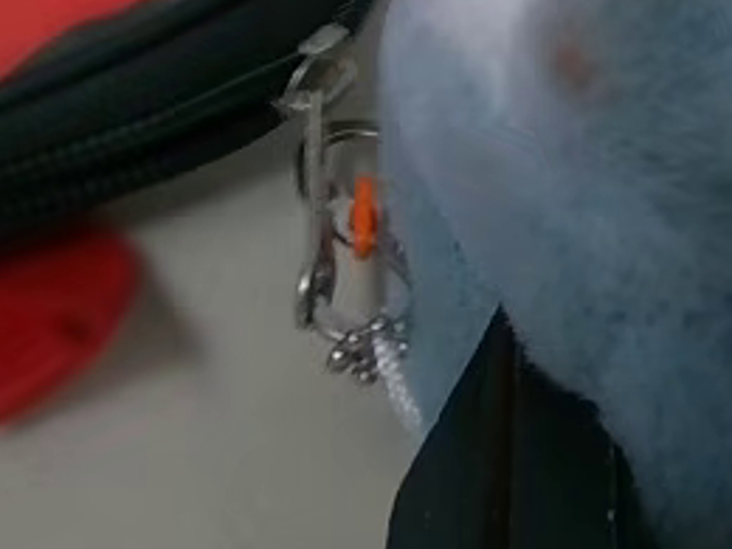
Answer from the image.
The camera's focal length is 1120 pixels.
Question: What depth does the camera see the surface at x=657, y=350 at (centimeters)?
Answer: 6.1 cm

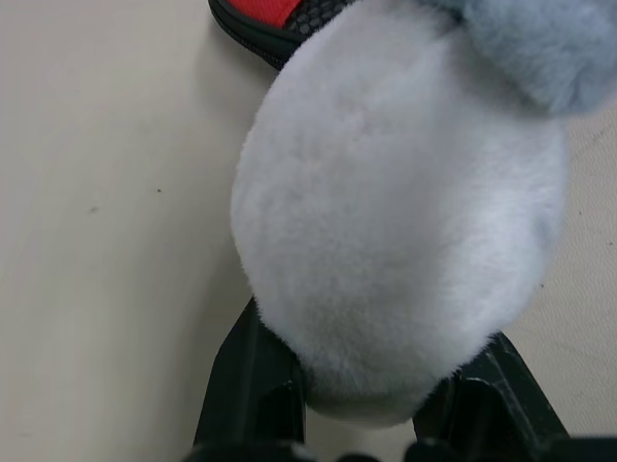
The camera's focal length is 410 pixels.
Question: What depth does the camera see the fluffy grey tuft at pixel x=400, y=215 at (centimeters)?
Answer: 5.4 cm

